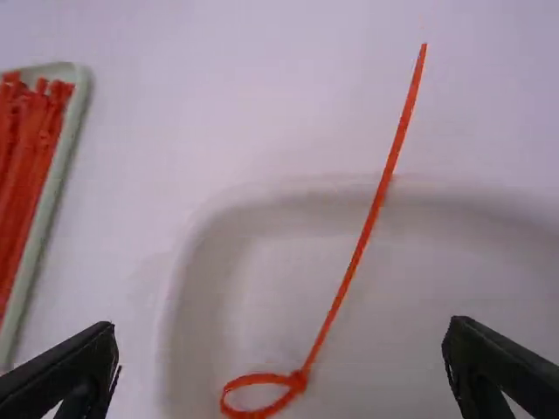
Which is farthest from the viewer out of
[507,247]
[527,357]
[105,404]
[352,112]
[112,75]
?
[112,75]

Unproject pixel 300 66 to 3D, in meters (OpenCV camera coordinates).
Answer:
(0.013, -0.101, 0.234)

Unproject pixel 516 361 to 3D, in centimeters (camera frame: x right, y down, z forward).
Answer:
(4.7, 3.0, 6.7)

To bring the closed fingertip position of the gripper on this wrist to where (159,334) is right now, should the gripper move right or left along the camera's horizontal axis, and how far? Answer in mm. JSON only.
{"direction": "left", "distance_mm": 60}

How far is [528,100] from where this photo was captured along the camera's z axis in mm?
179

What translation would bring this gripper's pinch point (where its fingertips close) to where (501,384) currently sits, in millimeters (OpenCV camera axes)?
(46, 1, -23)

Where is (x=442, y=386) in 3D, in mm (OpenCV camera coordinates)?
(74, 80, 156)

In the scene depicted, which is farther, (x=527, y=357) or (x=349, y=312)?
(x=349, y=312)

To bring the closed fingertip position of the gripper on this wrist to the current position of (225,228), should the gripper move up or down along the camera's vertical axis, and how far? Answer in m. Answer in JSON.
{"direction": "up", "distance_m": 0.027}

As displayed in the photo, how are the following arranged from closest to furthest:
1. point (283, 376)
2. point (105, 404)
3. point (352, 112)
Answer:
1. point (105, 404)
2. point (283, 376)
3. point (352, 112)

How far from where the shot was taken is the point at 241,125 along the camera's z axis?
9.32 inches

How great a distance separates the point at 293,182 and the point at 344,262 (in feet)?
0.171

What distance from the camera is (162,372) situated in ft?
0.535

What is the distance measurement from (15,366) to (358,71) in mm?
316

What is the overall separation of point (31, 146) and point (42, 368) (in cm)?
29.6

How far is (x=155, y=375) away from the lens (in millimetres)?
162

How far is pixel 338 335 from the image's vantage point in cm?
17.7

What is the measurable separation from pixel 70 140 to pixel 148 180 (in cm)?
9.4

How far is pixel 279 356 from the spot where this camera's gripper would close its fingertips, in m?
0.099

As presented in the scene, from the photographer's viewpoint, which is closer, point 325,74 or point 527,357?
point 527,357

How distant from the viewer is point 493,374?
0.245 feet

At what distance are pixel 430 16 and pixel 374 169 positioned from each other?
0.351 ft

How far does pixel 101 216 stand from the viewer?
25.7 centimetres

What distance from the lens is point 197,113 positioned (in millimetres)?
253

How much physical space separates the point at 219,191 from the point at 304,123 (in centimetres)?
7.1

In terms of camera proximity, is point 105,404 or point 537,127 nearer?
point 105,404

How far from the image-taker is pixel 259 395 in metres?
0.182
